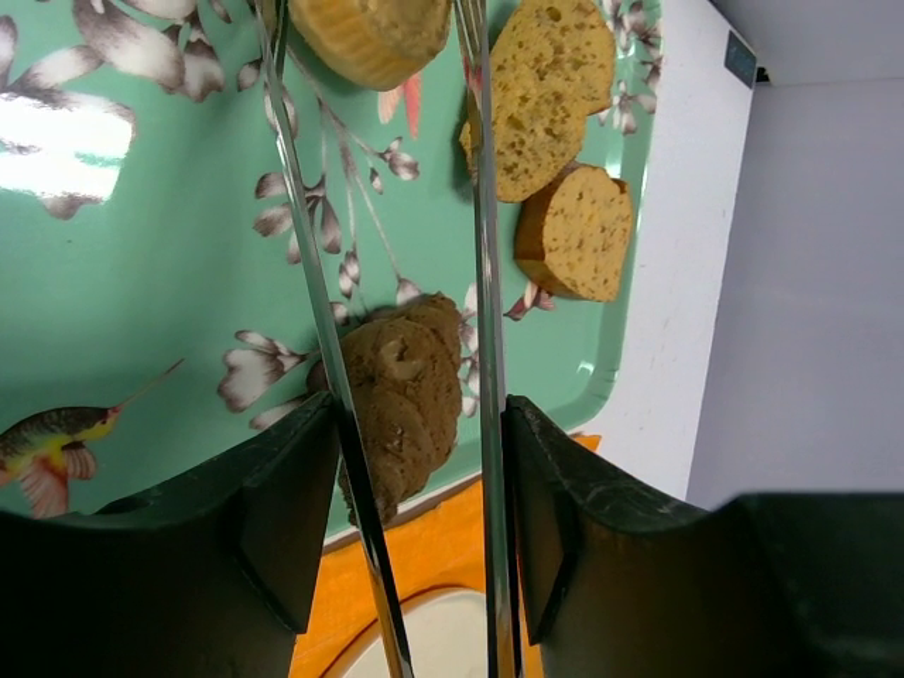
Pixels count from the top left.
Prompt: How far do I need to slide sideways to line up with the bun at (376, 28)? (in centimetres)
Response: 1.7 left

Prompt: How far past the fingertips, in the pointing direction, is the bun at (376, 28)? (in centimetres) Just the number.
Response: 11.6

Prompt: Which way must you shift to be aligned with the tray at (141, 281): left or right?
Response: left

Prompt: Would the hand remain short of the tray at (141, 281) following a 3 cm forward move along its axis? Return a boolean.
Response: True

